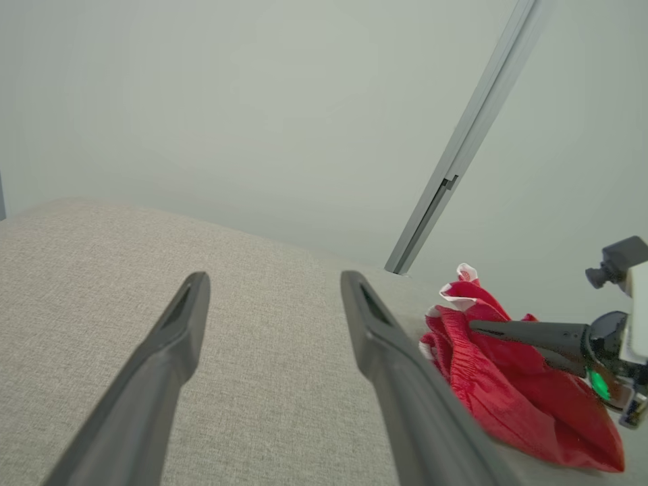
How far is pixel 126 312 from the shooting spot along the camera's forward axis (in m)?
0.26

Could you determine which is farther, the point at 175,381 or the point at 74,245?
the point at 74,245

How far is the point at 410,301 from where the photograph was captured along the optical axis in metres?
0.45

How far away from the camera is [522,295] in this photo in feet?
3.06

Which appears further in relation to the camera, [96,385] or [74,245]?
[74,245]

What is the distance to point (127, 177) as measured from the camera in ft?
2.31

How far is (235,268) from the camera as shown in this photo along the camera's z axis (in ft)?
1.25

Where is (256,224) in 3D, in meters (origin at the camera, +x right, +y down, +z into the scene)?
(-0.160, -0.044, 0.781)

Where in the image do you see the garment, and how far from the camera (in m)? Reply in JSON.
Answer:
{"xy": [525, 406], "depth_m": 0.272}

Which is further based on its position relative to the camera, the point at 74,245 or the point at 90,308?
the point at 74,245

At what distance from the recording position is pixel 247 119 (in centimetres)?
68.4

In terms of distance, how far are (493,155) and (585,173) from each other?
0.725 ft

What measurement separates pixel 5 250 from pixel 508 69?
871 millimetres

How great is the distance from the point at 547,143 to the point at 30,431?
0.95 meters

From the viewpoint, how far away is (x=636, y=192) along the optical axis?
82.8 centimetres

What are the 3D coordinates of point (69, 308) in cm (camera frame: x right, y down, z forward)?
(-21.1, 5.4, 24.6)

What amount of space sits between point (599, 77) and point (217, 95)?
2.537 ft

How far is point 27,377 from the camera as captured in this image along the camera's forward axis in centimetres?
18.7
